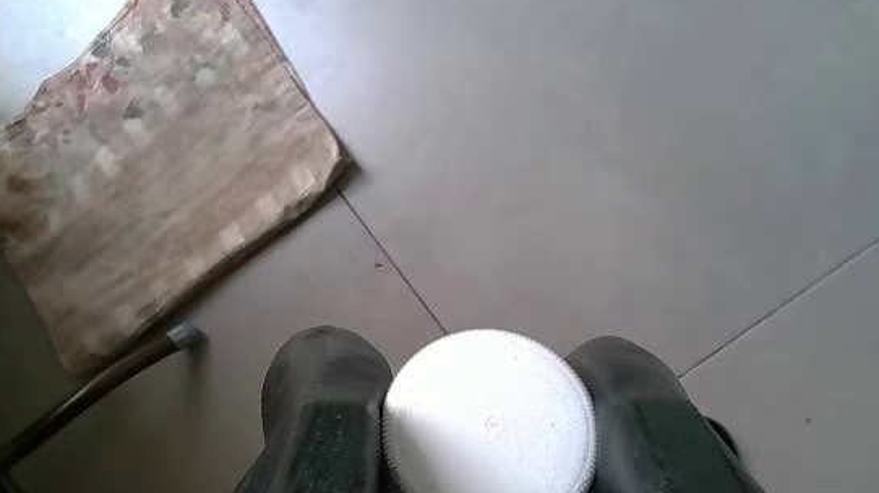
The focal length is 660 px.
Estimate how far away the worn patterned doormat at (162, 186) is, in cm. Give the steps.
Actual span ≈ 29.5 cm
Edge pixels: (70, 65), (224, 268)
Apparent span = sqrt((224 - 70)^2 + (268 - 65)^2) = 255 px
Depth = focal length * actual span / apparent span = 660 * 29.5 / 255 = 76.4 cm
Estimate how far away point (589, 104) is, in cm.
63.1
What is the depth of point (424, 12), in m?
0.653
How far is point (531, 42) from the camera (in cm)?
63.6
